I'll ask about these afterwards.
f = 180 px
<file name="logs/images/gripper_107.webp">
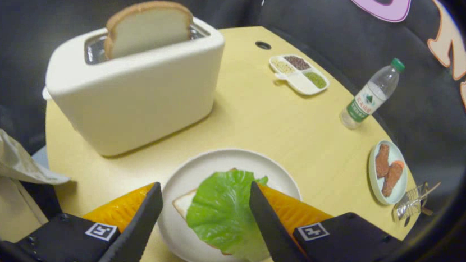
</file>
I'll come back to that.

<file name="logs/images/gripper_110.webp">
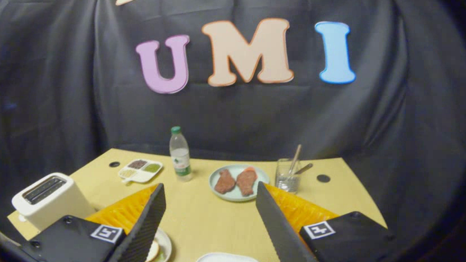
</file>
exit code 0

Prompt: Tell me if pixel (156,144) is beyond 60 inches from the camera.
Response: no

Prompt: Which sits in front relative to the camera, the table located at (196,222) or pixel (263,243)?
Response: pixel (263,243)

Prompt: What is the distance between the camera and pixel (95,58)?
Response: 31.6 inches

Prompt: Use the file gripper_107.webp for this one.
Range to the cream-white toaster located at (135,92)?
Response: 6.5 inches

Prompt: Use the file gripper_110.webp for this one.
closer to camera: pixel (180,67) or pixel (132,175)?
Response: pixel (132,175)

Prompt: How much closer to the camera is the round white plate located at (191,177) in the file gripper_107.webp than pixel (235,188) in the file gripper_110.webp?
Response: 14.3 inches

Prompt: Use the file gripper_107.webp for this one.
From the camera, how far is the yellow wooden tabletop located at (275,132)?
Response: 13.8 inches

